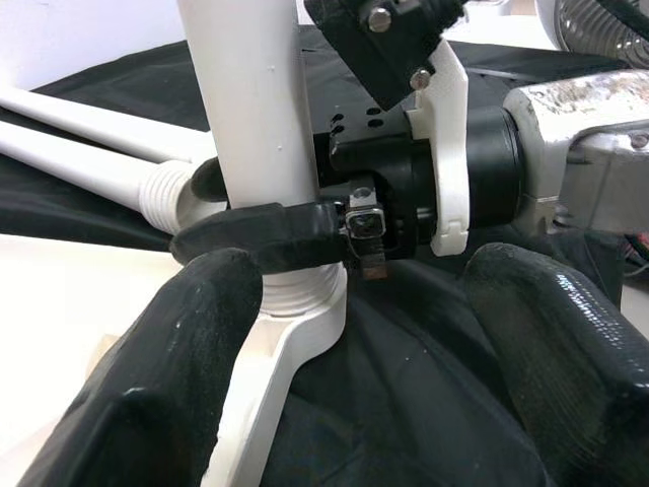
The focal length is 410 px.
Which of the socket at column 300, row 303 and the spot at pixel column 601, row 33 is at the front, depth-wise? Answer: The socket at column 300, row 303
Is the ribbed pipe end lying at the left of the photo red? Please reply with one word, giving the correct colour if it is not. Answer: White
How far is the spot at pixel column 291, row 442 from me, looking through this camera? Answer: About 17.2 centimeters
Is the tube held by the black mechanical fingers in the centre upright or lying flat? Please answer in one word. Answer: Upright
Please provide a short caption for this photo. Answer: Robotic gripper holding a white pipe
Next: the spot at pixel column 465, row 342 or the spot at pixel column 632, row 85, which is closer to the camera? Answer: The spot at pixel column 632, row 85
